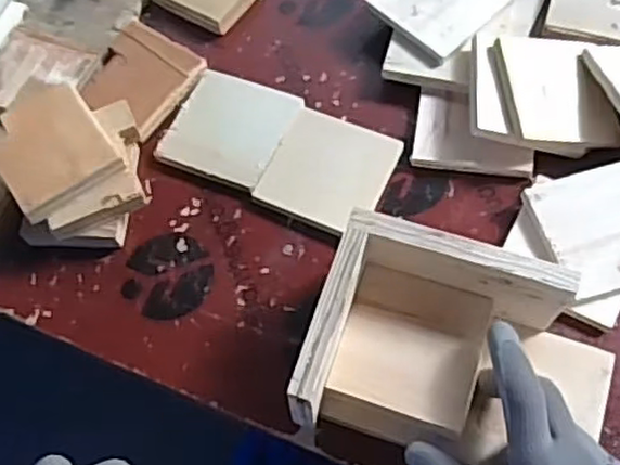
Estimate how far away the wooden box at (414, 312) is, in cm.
46.9
